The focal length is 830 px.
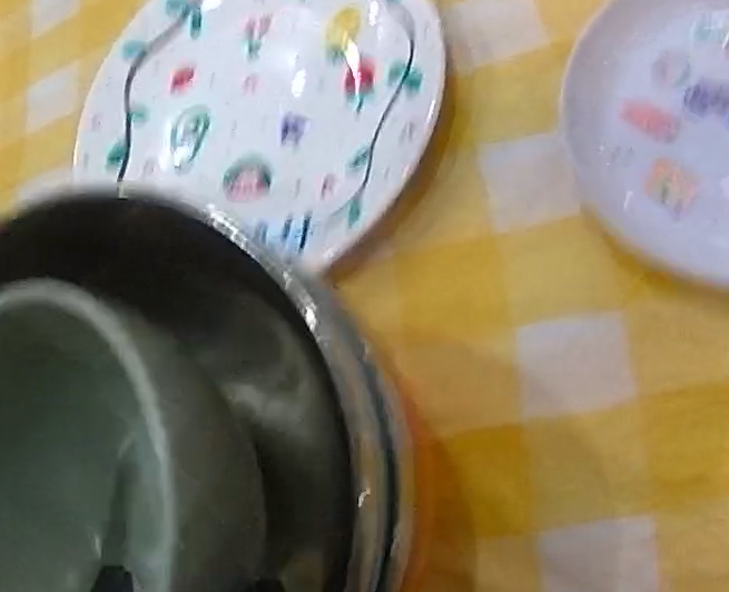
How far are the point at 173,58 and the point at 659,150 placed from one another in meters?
0.18

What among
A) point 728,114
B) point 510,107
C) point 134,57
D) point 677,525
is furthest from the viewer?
point 134,57

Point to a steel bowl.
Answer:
(285, 362)

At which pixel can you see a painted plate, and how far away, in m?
(274, 95), 0.280 m

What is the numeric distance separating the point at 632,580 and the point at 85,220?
0.15m

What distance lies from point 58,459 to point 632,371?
0.473 ft

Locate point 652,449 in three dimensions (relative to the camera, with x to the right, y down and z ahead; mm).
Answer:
(76, 37, 204)

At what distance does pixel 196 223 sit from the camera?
146 mm

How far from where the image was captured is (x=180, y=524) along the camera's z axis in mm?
114

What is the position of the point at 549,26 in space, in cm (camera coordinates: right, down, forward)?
(6.1, -8.5, 25.1)

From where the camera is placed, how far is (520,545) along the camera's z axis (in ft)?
0.69

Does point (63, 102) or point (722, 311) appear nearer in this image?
point (722, 311)

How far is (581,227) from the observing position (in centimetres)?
22.9

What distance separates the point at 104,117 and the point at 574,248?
0.602 feet

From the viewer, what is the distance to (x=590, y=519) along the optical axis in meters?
0.20

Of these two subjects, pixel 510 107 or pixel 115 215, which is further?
pixel 510 107

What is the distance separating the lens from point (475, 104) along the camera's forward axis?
254mm

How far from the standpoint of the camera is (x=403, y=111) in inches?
9.95

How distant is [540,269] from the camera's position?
9.08 inches

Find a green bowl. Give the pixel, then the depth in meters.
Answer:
(40, 473), 0.157 meters
